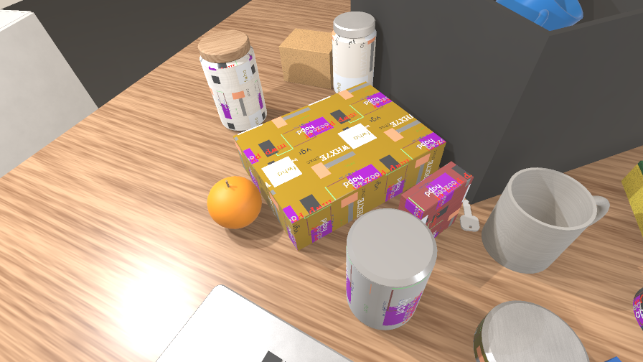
The camera is separated from the jar at x=353, y=49 by 51.7 cm.
The box at x=438, y=197 lies at roughly 33.2 cm from the camera.
The image puts the surface at x=501, y=217 at a depth of 34.6 cm.
Comparing the surface at x=452, y=23 with the can at x=387, y=266, the nearer to the camera is the can at x=387, y=266.
The surface at x=489, y=308 appears at a camera distance of 34.4 cm.
